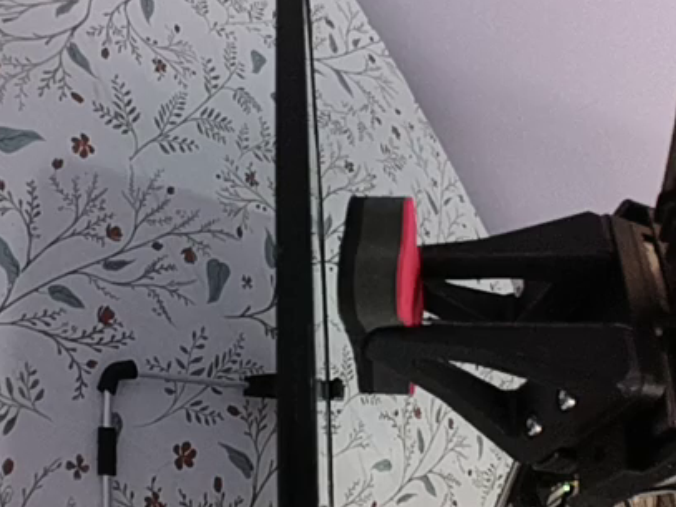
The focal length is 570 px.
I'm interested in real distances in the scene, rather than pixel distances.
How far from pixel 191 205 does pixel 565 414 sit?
0.952ft

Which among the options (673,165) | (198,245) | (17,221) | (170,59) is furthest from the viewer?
(170,59)

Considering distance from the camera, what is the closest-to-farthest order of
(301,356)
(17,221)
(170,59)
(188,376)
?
(301,356), (17,221), (188,376), (170,59)

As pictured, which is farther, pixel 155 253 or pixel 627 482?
pixel 155 253

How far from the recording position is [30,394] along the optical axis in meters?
0.25

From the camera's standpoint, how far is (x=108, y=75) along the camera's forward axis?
360 mm

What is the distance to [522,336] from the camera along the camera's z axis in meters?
0.16

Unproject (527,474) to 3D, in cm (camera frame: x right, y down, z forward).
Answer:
(22.6, 25.9, 61.1)

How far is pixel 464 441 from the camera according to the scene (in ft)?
1.76

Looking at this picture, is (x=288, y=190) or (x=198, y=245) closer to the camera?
(x=288, y=190)

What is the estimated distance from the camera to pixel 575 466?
0.579ft

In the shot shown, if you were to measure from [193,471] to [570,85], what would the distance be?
0.62 m

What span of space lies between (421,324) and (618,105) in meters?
0.61

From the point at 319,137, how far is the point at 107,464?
0.35 metres

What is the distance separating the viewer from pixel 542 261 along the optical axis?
177 millimetres

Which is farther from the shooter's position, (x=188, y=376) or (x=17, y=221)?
(x=188, y=376)

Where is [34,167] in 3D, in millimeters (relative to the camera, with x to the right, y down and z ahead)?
(-177, -51, 296)

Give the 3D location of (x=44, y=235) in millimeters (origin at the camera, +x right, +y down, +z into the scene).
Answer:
(-165, -10, 289)

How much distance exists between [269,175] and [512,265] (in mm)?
300

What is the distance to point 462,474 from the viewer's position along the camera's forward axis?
20.33 inches

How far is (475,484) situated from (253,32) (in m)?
0.49

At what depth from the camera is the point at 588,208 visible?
703mm

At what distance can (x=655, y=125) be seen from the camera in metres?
0.62
